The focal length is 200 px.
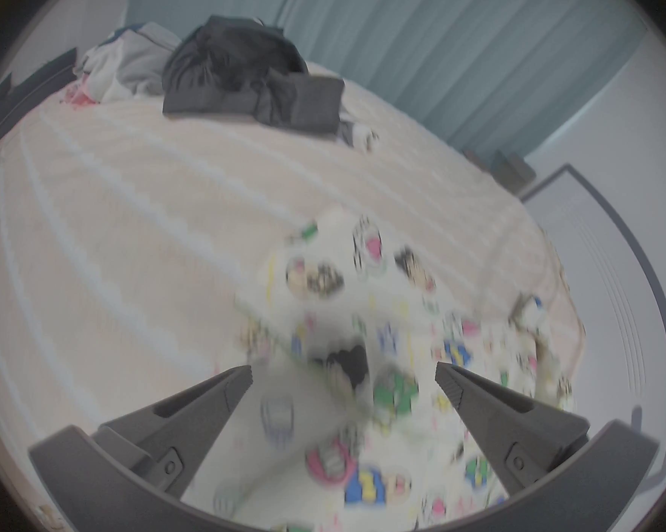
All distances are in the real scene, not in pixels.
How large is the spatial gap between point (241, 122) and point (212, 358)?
1.042 feet

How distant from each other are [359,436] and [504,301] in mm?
330

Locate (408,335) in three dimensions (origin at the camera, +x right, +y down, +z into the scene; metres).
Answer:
(0.068, 0.063, 0.164)

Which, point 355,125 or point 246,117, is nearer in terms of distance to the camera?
point 246,117

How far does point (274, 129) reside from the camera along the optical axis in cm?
26.6

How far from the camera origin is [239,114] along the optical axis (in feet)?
0.791

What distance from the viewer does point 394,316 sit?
0.541ft

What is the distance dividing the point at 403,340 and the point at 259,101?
1.220 ft

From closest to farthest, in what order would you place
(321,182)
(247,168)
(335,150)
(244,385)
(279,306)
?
(244,385) < (279,306) < (247,168) < (321,182) < (335,150)

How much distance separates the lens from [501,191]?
0.537 meters

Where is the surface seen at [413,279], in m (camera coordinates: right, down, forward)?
(0.086, 0.014, 0.201)

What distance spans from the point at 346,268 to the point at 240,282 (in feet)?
0.288

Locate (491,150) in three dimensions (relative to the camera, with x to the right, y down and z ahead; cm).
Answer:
(109.9, -82.4, 100.1)

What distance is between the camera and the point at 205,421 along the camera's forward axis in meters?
0.053

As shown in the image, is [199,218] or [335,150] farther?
[335,150]

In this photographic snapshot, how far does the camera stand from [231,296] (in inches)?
5.32

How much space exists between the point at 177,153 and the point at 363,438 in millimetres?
336

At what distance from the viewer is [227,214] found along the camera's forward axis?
6.56 inches

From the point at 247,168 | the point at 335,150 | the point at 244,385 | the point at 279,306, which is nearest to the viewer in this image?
the point at 244,385

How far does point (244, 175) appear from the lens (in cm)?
19.7

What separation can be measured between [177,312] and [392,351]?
0.554 feet

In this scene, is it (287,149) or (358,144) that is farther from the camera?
(358,144)

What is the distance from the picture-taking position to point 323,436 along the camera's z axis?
10.9 centimetres
